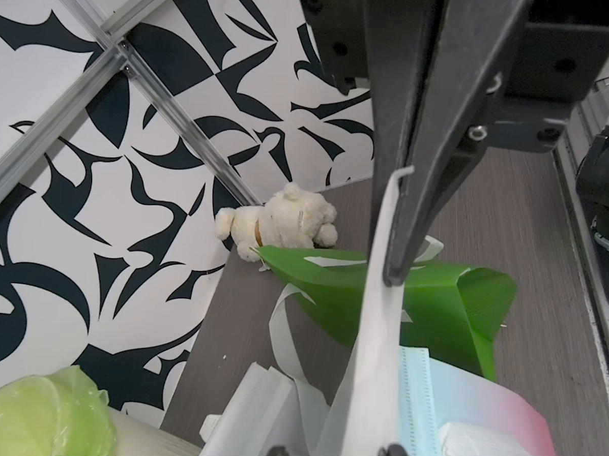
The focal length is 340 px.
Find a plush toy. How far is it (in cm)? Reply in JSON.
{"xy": [295, 219], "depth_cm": 61.6}
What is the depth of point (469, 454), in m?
0.221
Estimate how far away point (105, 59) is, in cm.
66.4
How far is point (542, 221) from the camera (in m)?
0.509
